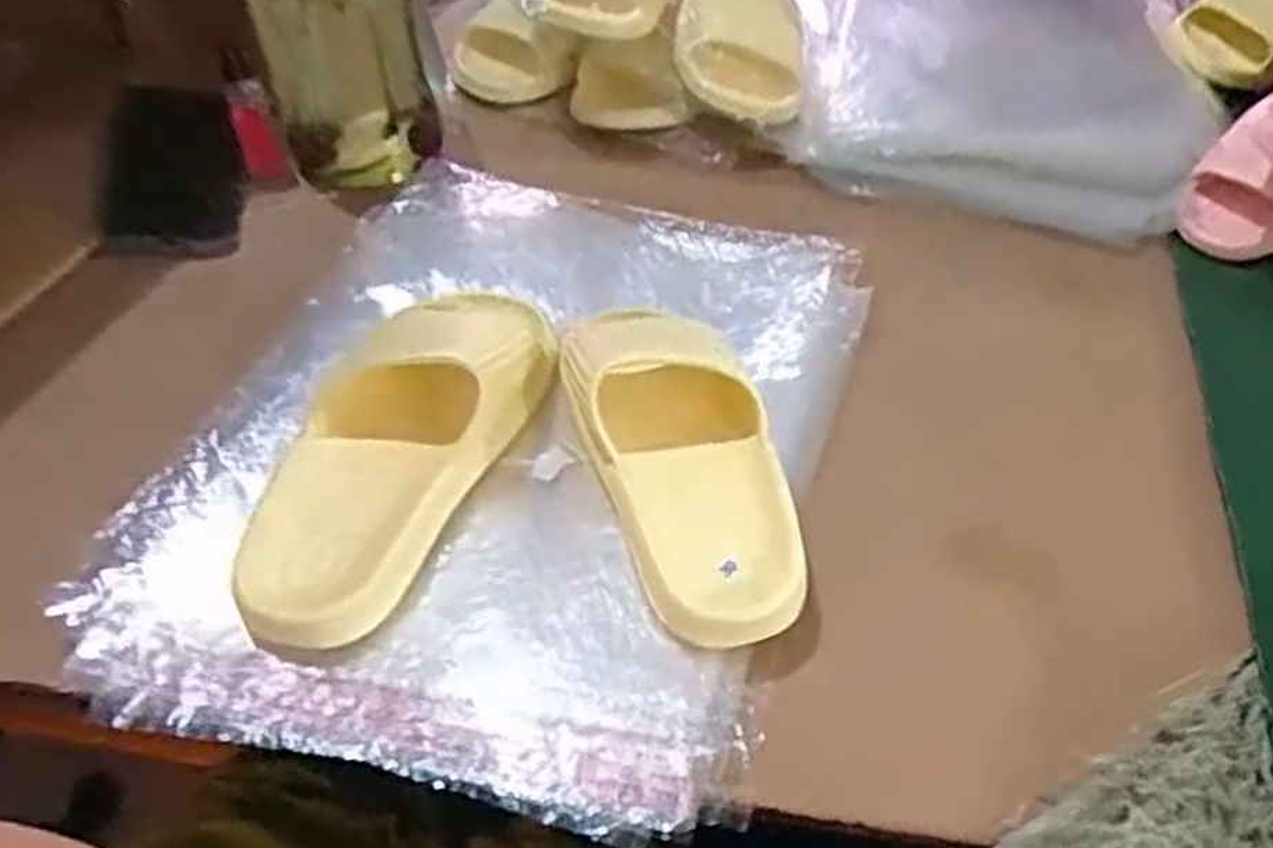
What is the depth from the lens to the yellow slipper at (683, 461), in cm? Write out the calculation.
Opposite edges: (624, 310), (763, 641)
Physical span across the line of sight ≈ 19.0 cm
Span in the image = sqrt((763 - 624)^2 + (641 - 310)^2) = 359 px
Focal length ≈ 1100 px
Distance = focal length * physical span / span in the image = 1100 * 19.0 / 359 = 58.2 cm
